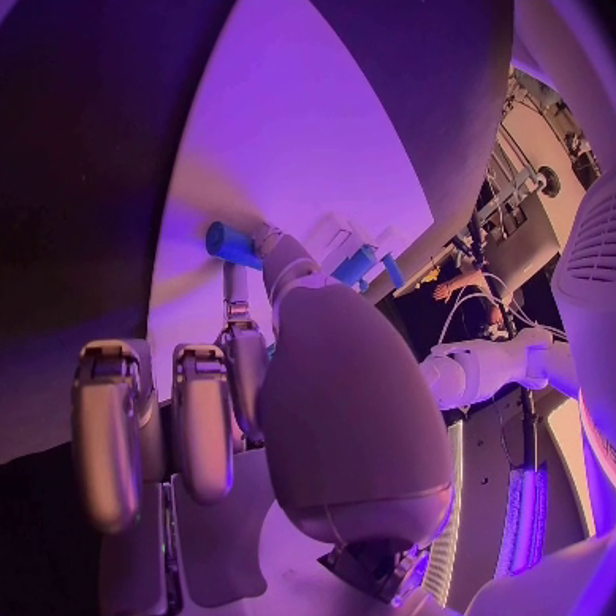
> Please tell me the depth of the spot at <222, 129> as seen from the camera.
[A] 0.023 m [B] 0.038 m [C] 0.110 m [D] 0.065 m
[D] 0.065 m
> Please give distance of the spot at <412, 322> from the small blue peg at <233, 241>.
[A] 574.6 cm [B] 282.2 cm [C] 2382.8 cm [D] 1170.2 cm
[B] 282.2 cm
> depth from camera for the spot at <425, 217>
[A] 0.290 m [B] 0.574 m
[A] 0.290 m
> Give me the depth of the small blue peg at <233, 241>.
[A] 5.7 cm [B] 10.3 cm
[B] 10.3 cm
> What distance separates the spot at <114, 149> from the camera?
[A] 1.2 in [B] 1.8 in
[B] 1.8 in
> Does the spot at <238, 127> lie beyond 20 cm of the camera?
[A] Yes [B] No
[B] No
